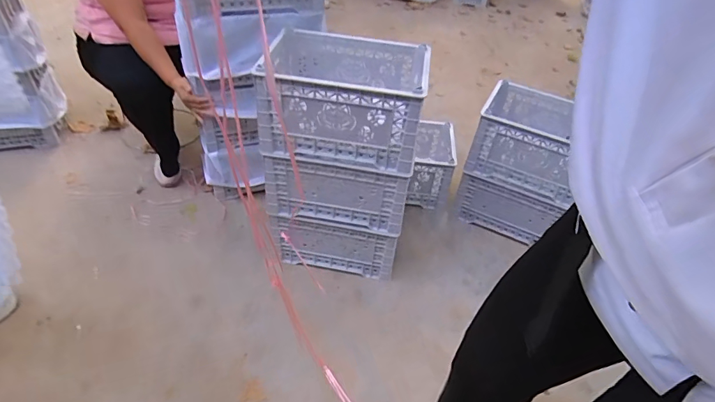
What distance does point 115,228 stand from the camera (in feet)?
4.87

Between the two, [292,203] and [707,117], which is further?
[292,203]

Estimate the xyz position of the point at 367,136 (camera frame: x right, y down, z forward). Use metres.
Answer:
(0.025, -0.161, 1.081)

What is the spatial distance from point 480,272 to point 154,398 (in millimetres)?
1046

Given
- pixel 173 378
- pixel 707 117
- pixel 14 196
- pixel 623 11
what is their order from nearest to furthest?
pixel 707 117
pixel 623 11
pixel 173 378
pixel 14 196

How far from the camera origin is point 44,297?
1277 millimetres

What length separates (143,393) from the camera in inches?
44.91

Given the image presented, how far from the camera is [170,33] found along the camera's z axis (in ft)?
4.89

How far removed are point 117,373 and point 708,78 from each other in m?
1.38

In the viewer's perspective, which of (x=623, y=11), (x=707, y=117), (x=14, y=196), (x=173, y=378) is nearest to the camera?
(x=707, y=117)

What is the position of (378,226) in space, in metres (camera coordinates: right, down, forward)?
(0.061, 0.075, 1.276)

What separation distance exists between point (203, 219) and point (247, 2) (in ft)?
2.56

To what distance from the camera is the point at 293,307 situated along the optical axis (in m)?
1.32

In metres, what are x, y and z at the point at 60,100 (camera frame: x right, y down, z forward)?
(-1.330, -0.451, 1.932)

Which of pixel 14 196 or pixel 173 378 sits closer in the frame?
pixel 173 378

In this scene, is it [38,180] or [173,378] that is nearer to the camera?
[173,378]

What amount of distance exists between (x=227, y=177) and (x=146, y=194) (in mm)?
336

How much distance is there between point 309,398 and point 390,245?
48.3cm

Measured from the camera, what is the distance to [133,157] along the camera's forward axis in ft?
5.86

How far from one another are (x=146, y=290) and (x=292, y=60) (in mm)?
865

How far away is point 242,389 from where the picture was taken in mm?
1153

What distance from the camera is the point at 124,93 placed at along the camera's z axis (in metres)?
1.42

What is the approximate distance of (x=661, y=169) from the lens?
0.806 ft
